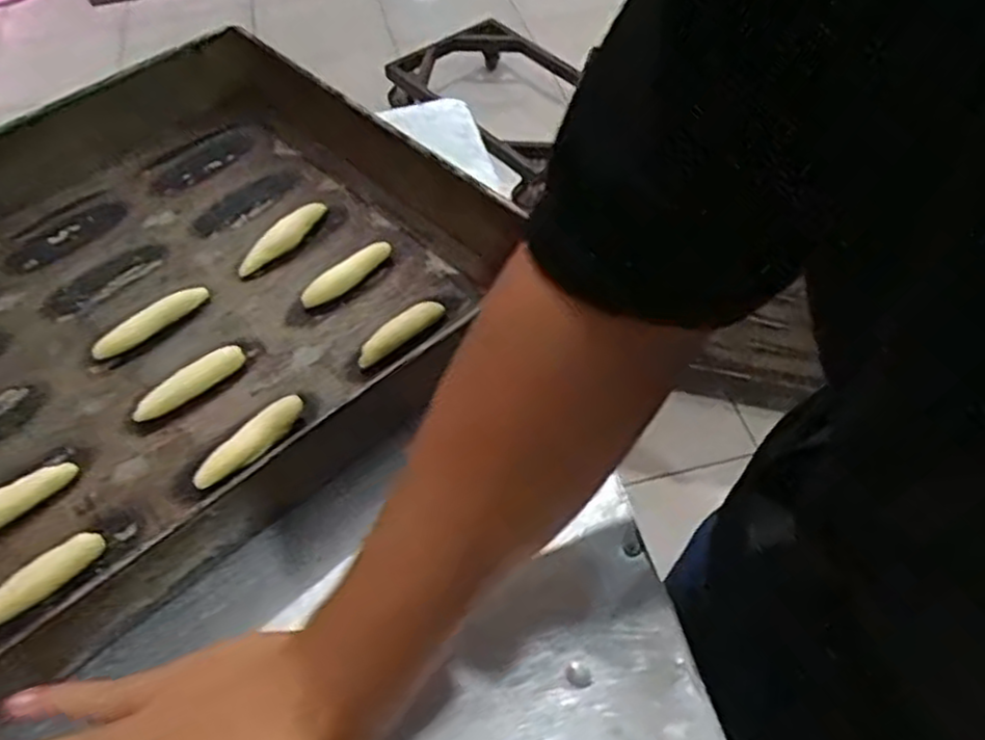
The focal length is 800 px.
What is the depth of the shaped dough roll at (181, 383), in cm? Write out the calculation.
Endpoints: (131, 418), (243, 351)
Physical size ≈ 7.8 cm
Size in pixels = sqrt((243 - 131)^2 + (418 - 351)^2) = 131 px
Depth = focal length * physical size / size in pixels = 800 * 7.8 / 131 = 47.6 cm
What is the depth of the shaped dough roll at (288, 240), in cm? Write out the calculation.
Endpoints: (239, 277), (322, 203)
Physical size ≈ 7.7 cm
Size in pixels = sqrt((322 - 239)^2 + (277 - 203)^2) = 111 px
Depth = focal length * physical size / size in pixels = 800 * 7.7 / 111 = 55.5 cm
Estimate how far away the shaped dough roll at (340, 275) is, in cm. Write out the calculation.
Endpoints: (301, 305), (390, 246)
Physical size ≈ 7.0 cm
Size in pixels = sqrt((390 - 301)^2 + (305 - 246)^2) = 107 px
Depth = focal length * physical size / size in pixels = 800 * 7.0 / 107 = 52.3 cm
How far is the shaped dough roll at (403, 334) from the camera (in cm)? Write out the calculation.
Endpoints: (357, 363), (442, 304)
Physical size ≈ 6.3 cm
Size in pixels = sqrt((442 - 357)^2 + (363 - 304)^2) = 103 px
Depth = focal length * physical size / size in pixels = 800 * 6.3 / 103 = 48.9 cm
